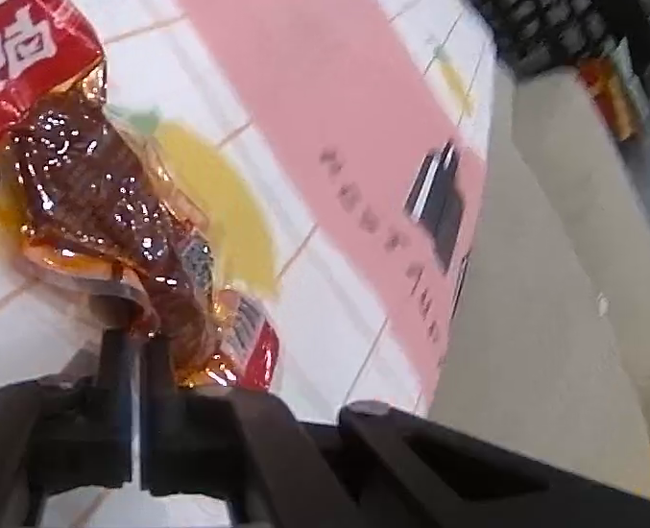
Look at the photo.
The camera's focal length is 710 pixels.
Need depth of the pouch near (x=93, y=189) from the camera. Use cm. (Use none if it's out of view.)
Looks like 14.4 cm.
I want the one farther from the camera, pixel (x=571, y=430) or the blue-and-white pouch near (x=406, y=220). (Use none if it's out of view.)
none
